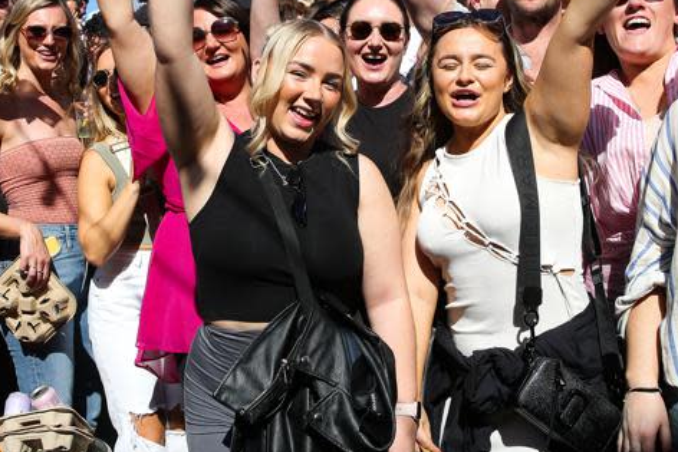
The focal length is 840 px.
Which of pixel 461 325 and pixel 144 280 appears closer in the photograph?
pixel 461 325

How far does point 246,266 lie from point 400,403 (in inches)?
26.6

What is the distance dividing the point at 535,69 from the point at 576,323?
4.15 ft

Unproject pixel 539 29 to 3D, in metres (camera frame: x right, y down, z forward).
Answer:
(0.91, -0.89, 3.75)

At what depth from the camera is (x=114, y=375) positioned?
3856mm

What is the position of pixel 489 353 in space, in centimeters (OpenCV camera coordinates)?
(46, 39, 265)

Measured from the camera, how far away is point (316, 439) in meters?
2.45

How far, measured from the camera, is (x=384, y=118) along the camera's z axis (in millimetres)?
3629

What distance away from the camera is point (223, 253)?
2552 millimetres

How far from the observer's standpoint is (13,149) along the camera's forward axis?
14.1 ft

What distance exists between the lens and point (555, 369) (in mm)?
2560

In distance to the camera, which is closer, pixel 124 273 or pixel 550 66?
pixel 550 66

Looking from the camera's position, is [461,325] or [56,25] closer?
[461,325]

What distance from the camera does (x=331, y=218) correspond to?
2639mm

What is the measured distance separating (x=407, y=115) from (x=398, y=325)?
2.68 ft

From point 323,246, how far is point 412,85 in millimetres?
899

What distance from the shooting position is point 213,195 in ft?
8.49

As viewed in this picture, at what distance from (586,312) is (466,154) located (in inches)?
25.4

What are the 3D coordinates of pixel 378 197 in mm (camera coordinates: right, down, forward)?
(129, -97, 2764)

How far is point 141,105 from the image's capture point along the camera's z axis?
2.98m

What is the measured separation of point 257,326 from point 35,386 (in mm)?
2120
